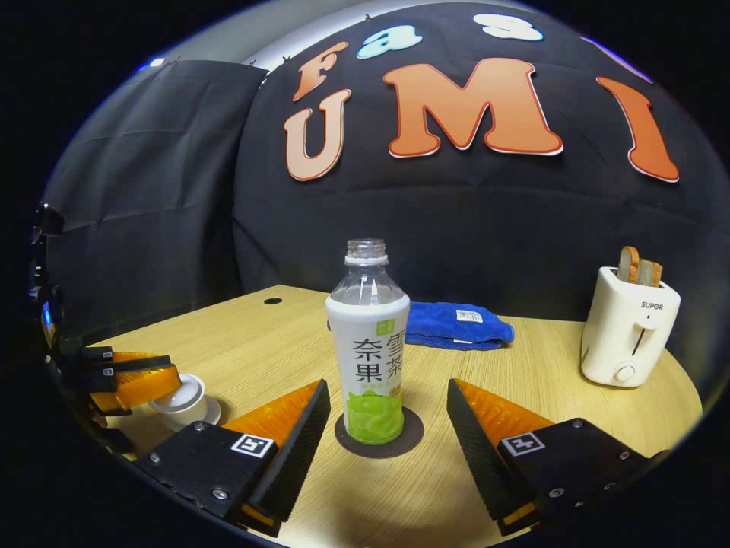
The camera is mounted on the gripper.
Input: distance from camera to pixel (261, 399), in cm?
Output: ~23.6 cm
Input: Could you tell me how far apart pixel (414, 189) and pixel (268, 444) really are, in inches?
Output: ~19.7 in
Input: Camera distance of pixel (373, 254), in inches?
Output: ~5.6 in
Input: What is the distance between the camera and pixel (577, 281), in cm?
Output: ~32.6 cm
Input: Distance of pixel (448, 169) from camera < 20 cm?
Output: no
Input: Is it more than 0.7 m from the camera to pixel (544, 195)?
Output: no
